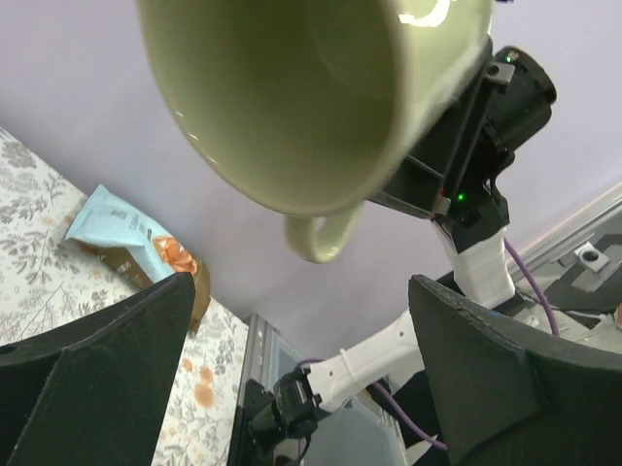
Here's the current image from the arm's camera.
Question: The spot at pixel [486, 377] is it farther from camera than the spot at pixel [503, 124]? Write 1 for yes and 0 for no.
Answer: 0

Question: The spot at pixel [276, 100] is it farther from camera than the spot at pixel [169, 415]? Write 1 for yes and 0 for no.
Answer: 0

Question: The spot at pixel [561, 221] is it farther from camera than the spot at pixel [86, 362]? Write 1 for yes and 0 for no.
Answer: 1

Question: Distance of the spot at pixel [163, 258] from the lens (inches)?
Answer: 26

